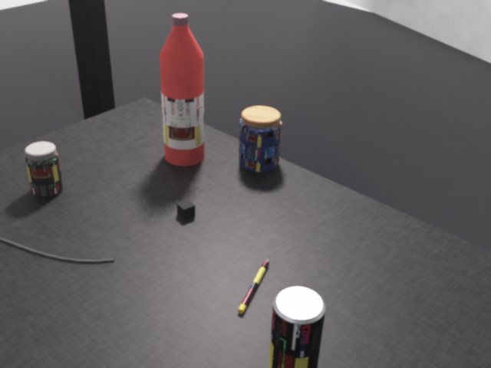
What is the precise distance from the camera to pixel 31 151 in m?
1.08

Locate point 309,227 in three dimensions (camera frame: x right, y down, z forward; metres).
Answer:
(0.119, 0.080, 1.069)

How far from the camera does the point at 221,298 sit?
90.3cm

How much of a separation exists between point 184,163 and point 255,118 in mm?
188

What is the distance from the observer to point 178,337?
0.83 meters

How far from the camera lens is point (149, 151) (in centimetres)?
129.4

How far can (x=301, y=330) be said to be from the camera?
0.71 m

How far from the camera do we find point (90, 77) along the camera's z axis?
318.3cm

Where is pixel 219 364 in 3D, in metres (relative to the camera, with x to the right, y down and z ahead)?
(-0.036, 0.248, 0.794)

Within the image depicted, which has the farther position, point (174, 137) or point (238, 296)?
point (174, 137)

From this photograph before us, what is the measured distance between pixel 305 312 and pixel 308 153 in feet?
8.09

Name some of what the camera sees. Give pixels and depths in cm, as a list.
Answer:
- jar (44, 169): 108.9 cm

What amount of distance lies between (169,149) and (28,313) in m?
0.49

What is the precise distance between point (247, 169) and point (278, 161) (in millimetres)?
68

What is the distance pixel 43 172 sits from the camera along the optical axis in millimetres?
1092

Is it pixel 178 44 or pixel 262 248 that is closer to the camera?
pixel 262 248

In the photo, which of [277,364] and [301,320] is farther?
[277,364]

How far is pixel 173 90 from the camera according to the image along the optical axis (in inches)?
45.39
